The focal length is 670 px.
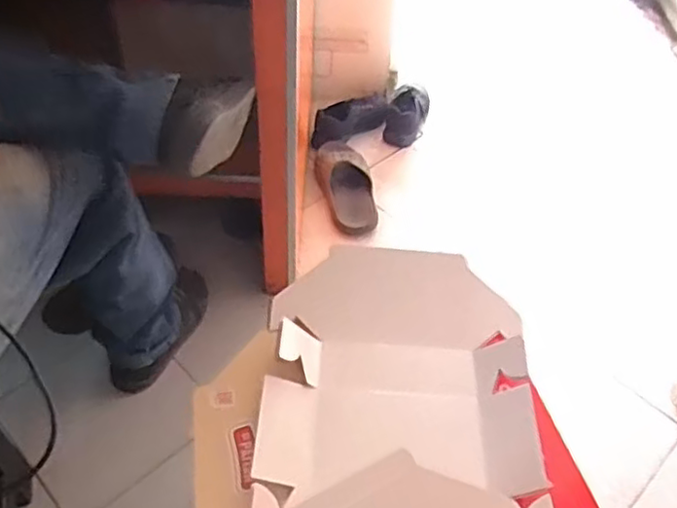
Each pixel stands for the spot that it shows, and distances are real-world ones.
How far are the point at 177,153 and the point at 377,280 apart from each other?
0.882ft

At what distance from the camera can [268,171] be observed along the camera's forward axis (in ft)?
3.339

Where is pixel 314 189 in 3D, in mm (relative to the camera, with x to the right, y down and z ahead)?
(-51, -139, 1431)

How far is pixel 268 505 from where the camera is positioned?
0.572 meters

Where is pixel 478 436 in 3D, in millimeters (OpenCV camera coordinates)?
(137, 179, 654)

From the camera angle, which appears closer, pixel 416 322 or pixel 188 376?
pixel 416 322

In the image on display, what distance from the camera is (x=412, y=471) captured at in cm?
48.7

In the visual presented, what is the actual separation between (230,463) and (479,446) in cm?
23.9

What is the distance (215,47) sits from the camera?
111.4 cm

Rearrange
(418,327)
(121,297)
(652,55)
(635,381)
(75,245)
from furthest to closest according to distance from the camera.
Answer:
1. (652,55)
2. (635,381)
3. (121,297)
4. (75,245)
5. (418,327)

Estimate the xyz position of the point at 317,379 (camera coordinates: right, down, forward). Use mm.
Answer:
(-21, 127, 678)

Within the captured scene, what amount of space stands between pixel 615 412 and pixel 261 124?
816 mm

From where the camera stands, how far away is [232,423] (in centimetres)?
64.9

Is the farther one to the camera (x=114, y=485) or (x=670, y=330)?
(x=670, y=330)

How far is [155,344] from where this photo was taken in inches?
42.18

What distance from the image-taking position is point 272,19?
883mm

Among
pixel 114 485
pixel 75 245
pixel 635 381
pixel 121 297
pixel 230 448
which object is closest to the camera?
pixel 230 448

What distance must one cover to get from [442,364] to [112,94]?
456mm

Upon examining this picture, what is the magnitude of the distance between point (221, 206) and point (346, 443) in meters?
0.615

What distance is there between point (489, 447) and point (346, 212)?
77.6cm

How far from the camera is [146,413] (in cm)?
110.1

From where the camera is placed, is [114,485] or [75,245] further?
[114,485]

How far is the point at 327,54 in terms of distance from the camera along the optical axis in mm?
1537
